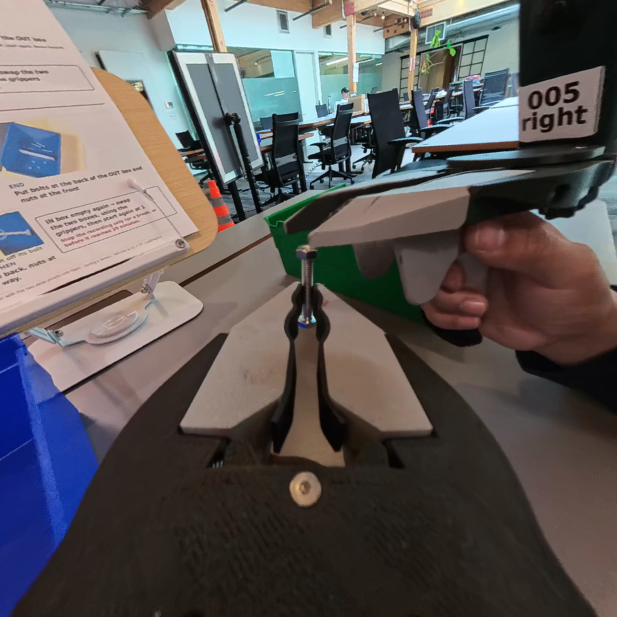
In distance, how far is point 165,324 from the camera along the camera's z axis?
0.386m

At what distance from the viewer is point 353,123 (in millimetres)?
3980

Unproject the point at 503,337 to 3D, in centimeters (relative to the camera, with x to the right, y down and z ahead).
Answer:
(13.7, 2.0, 18.1)

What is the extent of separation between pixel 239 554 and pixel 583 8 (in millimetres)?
226

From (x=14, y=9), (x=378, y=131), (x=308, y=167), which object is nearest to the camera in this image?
(x=14, y=9)

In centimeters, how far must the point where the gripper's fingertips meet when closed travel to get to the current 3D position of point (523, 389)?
22.9

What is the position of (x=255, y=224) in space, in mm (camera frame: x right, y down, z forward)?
(-146, -232, 712)

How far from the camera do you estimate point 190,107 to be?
2.268 feet

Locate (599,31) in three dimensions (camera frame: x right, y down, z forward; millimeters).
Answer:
(127, -121, 113)

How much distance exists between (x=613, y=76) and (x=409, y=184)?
9.5cm

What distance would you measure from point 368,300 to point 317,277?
9.2 centimetres

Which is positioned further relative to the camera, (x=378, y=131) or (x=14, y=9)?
(x=378, y=131)

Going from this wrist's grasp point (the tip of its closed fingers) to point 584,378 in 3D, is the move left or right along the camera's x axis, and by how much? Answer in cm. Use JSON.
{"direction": "right", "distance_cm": 19.2}

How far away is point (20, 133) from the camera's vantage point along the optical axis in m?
0.257

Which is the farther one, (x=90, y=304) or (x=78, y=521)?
(x=90, y=304)

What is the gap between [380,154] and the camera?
2.042 metres

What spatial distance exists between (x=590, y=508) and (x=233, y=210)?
415.0 centimetres

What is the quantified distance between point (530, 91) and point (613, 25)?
36 mm

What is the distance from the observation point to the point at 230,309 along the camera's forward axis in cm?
40.0

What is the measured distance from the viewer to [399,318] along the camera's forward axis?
13.07 inches

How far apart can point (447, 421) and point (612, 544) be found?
0.200m

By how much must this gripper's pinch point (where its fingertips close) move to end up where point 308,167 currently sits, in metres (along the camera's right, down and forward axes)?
(0.010, -2.626, 4.699)

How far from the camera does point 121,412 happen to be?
275 millimetres

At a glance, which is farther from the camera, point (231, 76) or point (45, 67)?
point (231, 76)

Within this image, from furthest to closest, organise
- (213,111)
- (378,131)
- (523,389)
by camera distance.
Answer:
(378,131) → (213,111) → (523,389)

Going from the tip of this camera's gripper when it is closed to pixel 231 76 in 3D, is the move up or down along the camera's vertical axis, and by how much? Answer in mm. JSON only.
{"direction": "up", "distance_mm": 696}

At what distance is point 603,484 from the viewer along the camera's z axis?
0.573 feet
